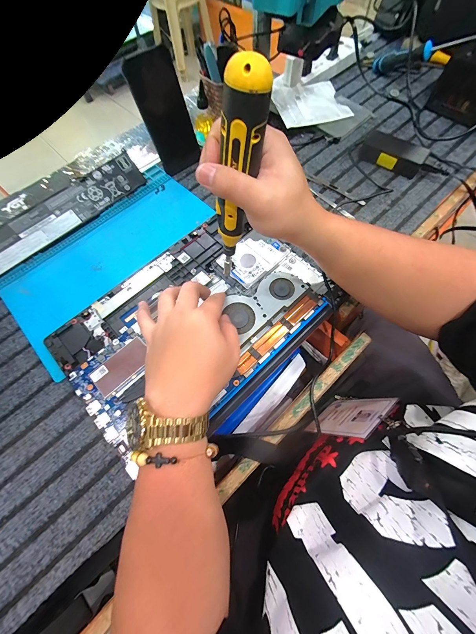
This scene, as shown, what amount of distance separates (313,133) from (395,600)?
668 mm

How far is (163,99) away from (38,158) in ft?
7.636

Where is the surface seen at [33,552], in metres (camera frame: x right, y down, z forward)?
(-0.218, 0.251, 0.279)

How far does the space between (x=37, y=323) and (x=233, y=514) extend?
424 millimetres

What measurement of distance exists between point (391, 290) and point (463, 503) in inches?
7.89

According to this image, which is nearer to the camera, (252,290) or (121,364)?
(121,364)

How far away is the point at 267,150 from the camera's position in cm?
23.3

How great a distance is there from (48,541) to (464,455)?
42.1 cm

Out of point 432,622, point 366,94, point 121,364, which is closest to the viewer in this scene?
point 432,622

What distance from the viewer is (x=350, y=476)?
0.310 meters

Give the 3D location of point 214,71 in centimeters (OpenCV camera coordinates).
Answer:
(-3.9, -40.6, 43.3)

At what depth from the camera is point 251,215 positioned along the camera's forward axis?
242 mm

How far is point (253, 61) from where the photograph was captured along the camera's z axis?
0.175m

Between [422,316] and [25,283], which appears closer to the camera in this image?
[422,316]

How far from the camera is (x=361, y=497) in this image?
0.953 feet

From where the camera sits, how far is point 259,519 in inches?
16.89

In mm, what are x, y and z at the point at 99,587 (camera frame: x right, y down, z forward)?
(-160, 311, 301)

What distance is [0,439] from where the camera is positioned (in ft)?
1.074

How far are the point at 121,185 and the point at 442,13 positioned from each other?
0.788m

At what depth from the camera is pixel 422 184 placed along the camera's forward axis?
18.26 inches

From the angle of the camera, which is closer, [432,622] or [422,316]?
[432,622]

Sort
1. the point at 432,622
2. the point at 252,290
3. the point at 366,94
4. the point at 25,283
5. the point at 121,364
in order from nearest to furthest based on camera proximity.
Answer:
the point at 432,622, the point at 121,364, the point at 252,290, the point at 25,283, the point at 366,94

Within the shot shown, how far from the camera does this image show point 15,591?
0.882 feet
